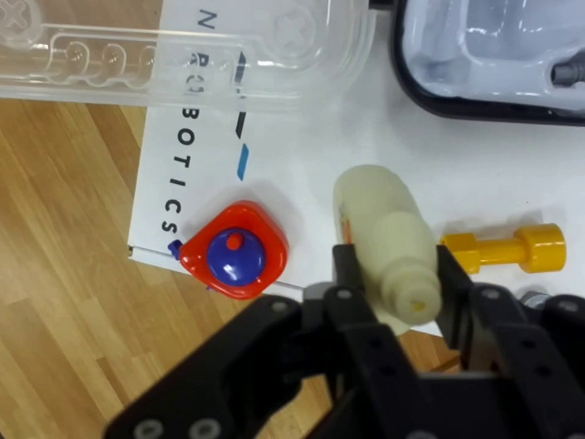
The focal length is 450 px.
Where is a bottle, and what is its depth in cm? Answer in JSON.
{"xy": [378, 221], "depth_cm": 15.9}
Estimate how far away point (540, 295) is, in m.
0.29
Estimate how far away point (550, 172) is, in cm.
27.0
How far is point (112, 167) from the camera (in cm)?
38.3
